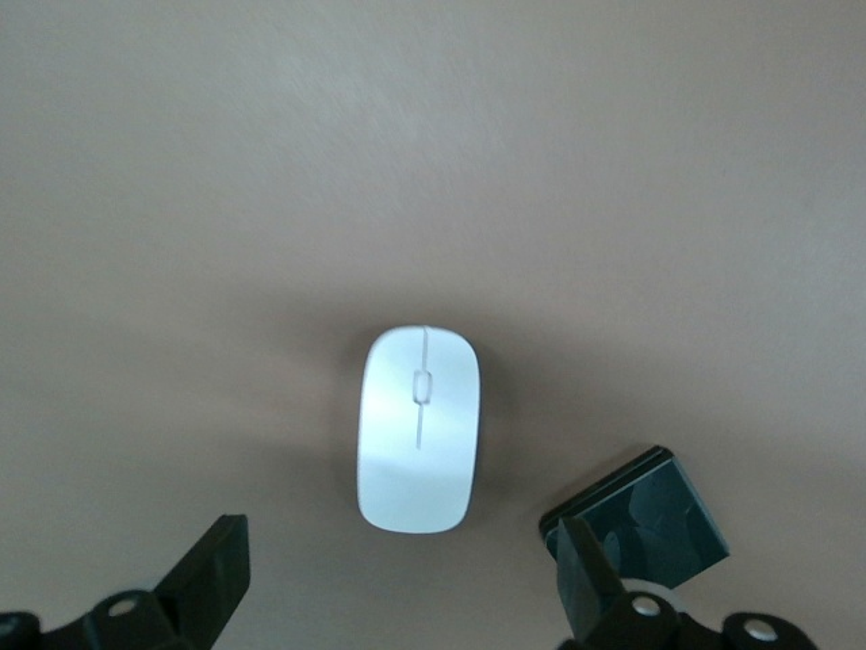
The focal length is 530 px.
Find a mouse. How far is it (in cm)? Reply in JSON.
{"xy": [422, 375], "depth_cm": 25.7}
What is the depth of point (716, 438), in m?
0.291
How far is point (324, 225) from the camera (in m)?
0.257
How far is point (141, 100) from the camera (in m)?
0.240
